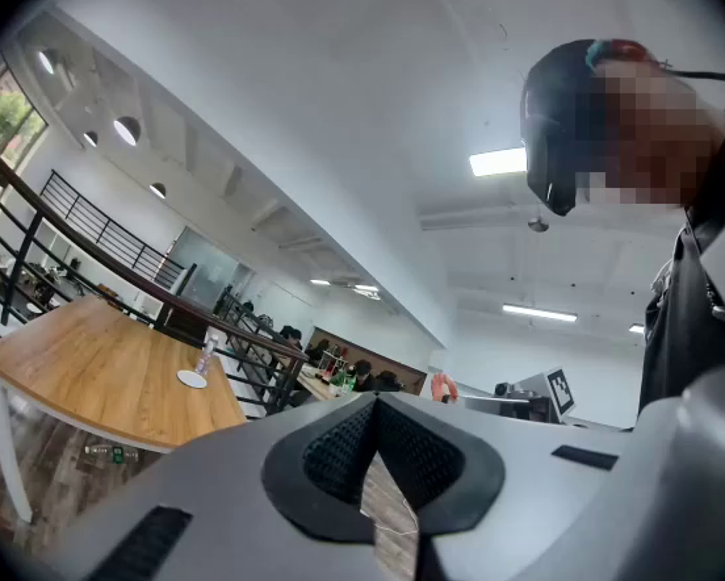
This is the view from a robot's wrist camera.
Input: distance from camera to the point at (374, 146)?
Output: 2.08 meters
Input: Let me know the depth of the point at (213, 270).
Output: 6.02 meters
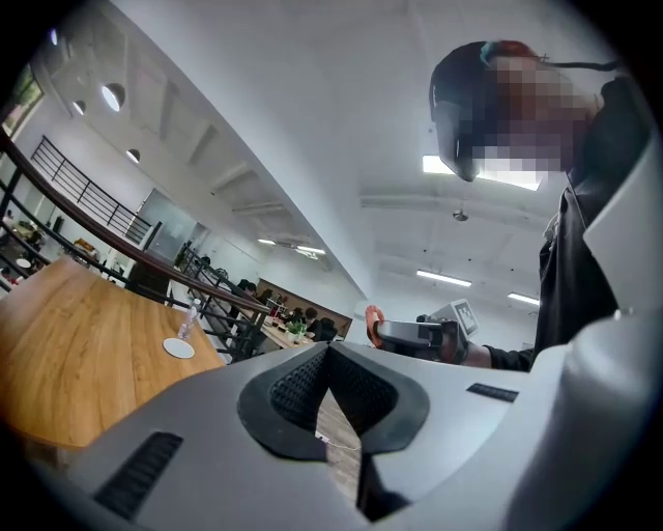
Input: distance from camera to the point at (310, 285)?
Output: 5.49 meters
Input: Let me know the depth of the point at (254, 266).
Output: 6.47 meters
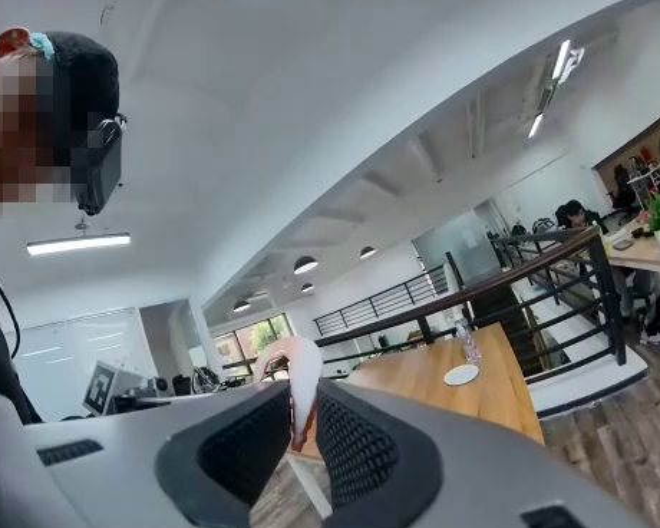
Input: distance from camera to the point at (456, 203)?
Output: 5.90 meters
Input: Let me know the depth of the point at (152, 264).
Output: 2.88 meters
